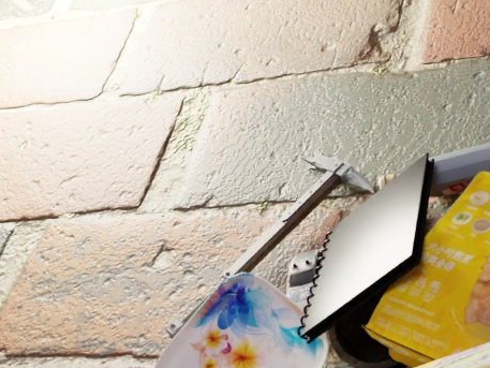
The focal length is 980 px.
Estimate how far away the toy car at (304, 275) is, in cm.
117.2
